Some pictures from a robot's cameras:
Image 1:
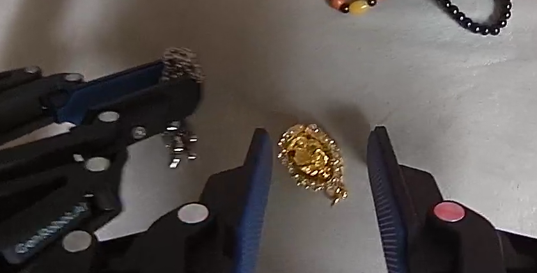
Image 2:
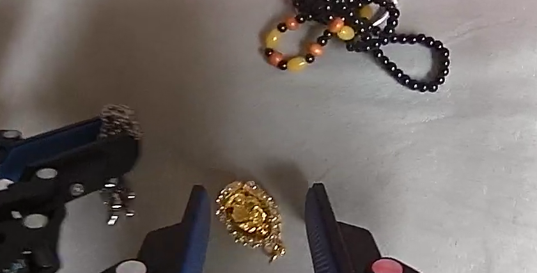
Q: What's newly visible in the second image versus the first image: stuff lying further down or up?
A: up
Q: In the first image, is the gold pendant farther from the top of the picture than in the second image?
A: no
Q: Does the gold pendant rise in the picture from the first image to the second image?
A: no
